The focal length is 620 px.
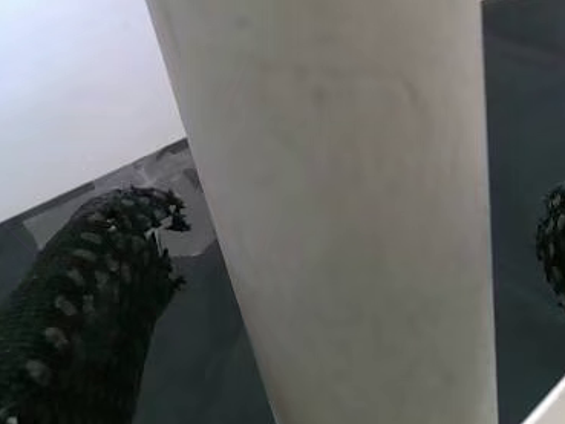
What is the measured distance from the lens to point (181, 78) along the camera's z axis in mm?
63

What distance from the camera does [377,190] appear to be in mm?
62

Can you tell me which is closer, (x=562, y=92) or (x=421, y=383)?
(x=421, y=383)

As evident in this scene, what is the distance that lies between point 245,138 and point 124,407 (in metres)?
0.039

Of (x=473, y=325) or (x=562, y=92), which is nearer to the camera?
(x=473, y=325)

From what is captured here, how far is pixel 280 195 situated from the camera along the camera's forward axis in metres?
0.064

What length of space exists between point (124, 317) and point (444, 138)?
0.148ft

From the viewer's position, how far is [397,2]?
0.051m

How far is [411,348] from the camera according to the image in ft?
0.241

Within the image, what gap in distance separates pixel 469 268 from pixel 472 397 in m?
0.022

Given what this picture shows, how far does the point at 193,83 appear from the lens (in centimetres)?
6.2

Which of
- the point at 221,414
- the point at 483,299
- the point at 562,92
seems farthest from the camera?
the point at 562,92

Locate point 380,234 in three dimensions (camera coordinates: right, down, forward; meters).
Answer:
(0.010, 0.002, 0.065)

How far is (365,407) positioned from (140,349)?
31mm

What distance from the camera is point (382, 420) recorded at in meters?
0.081

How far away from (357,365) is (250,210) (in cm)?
2.4

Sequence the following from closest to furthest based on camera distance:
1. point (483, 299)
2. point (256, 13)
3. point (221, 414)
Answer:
1. point (256, 13)
2. point (483, 299)
3. point (221, 414)

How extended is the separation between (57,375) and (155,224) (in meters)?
0.032

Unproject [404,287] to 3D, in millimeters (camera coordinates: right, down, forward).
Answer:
(14, 8, 69)

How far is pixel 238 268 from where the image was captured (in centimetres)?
7.3

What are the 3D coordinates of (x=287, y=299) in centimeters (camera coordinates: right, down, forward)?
(0.1, 1.0, 7.2)

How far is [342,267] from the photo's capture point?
0.221 ft
